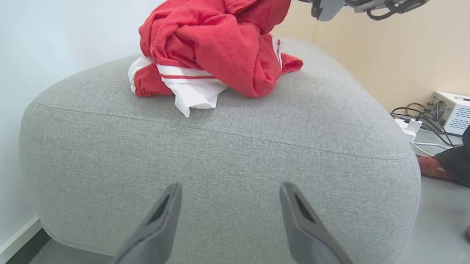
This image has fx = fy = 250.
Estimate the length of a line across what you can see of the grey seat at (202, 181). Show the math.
True size ≈ 49.5 cm
Endpoints: (31, 199), (415, 159)
Size in the image = √((415 − 31)² + (199 − 159)²) = 386 px
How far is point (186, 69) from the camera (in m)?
0.287
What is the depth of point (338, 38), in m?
1.191
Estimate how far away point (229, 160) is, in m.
0.278
